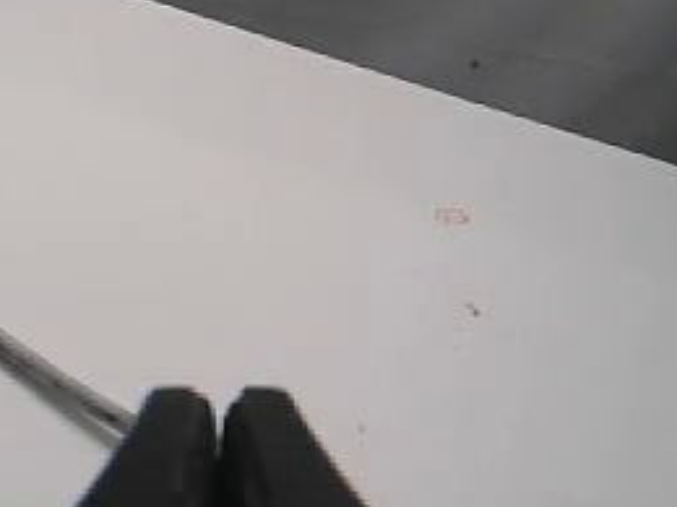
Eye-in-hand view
- Which is closer: the point at (274, 292), the point at (87, 79)?
- The point at (274, 292).
- Which is closer: the point at (225, 305), the point at (123, 61)?
- The point at (225, 305).
- Between the point at (225, 305) and the point at (274, 292), what's the distance (cm)?
- 2.5 cm.
- Distance of the point at (274, 302) from the lens (cm)?
- 48.6 cm.
- Distance of the point at (548, 362) from the lens (cm)?
- 50.9 cm.
- Say the depth of the point at (407, 279). Give it in cm.
- 52.7 cm.
